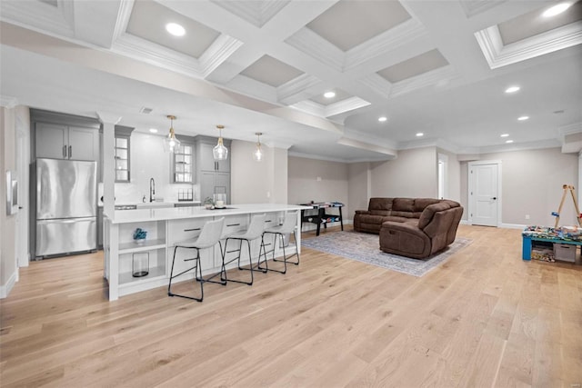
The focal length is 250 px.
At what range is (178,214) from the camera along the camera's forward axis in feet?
10.4

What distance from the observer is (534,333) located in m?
2.13

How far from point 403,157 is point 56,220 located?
8.26 metres

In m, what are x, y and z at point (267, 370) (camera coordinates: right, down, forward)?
(-0.16, 1.22, 1.70)

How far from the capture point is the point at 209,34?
235 cm

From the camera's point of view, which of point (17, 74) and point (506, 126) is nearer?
point (17, 74)

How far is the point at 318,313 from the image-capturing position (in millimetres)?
2473

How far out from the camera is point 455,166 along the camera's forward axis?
27.4 feet

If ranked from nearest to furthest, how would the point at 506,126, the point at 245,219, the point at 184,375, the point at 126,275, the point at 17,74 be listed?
the point at 184,375, the point at 17,74, the point at 126,275, the point at 245,219, the point at 506,126

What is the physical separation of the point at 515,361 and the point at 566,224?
7.84 metres

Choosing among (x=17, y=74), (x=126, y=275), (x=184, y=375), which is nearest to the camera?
(x=184, y=375)

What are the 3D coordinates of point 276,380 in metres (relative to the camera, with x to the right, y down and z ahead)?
(-0.09, 1.22, 1.61)

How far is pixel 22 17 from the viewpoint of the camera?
1880 millimetres

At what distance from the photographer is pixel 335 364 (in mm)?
1749

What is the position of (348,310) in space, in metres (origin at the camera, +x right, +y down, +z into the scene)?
(0.59, 1.20, 2.53)

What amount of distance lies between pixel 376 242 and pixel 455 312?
3.18 metres

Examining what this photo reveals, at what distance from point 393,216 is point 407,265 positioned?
2.95 metres

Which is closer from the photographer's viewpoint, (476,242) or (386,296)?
(386,296)

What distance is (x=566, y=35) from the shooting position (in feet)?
7.35

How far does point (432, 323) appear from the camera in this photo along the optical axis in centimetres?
228

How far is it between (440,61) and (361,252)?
329 cm

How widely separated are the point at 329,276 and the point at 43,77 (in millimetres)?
3904

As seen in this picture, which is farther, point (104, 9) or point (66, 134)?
point (66, 134)
